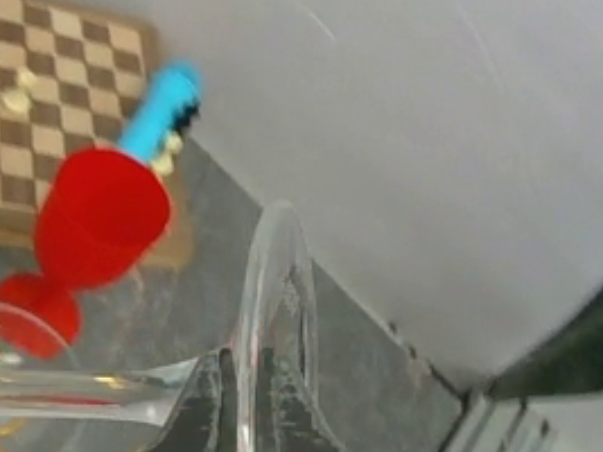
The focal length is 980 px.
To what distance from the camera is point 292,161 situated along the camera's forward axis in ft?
3.293

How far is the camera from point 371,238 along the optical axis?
0.993 metres

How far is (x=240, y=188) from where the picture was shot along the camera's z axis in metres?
0.979

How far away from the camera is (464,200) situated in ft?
3.050

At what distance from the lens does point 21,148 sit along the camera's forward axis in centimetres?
83.0

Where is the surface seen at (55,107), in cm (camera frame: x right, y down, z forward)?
(-22.3, -10.7, 87.5)

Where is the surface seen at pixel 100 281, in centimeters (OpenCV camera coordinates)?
(-14.3, 3.9, 68.6)

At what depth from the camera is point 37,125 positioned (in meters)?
0.852

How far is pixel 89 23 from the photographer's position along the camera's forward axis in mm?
966

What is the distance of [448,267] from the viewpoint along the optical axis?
3.202ft

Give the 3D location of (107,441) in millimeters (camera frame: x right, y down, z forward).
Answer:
(-148, 164, 735)

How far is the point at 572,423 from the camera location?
1004mm
